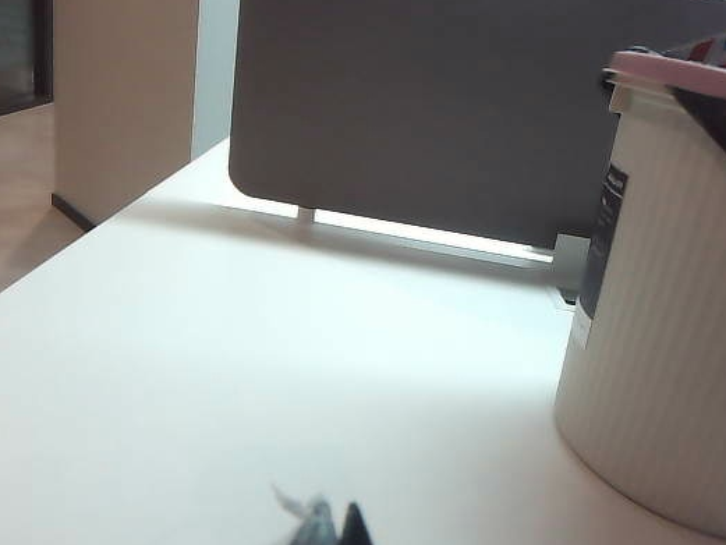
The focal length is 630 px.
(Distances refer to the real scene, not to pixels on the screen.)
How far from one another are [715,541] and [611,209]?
213mm

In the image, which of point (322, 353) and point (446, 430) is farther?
point (322, 353)

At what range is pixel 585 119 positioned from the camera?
74.0 cm

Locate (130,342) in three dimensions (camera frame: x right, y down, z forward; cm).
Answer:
(-17.5, 5.3, 49.0)

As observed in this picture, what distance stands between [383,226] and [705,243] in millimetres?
540

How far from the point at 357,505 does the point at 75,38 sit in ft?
8.132

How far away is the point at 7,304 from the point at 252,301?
19.0cm

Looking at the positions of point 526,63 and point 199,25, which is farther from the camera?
point 199,25

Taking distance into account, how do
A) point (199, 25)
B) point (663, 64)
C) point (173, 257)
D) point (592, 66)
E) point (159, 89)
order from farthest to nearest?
point (159, 89) → point (199, 25) → point (592, 66) → point (173, 257) → point (663, 64)

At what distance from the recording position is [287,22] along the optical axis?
72.2 centimetres

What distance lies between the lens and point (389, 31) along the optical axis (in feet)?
2.356

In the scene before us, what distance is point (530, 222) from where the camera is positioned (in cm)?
79.5

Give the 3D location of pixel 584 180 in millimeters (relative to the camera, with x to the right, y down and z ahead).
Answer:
(274, -114, 769)

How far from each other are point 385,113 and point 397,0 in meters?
0.123

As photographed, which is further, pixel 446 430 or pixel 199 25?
pixel 199 25

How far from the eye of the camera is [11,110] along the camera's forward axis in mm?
3888

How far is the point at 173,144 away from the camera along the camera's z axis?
79.41 inches

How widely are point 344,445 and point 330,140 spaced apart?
45.2cm

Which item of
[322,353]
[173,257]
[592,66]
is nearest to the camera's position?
[322,353]

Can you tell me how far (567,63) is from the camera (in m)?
0.717

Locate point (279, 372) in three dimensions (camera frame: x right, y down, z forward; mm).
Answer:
(-63, 75, 480)

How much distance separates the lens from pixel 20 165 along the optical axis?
10.349 feet

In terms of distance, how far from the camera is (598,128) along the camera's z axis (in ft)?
2.440
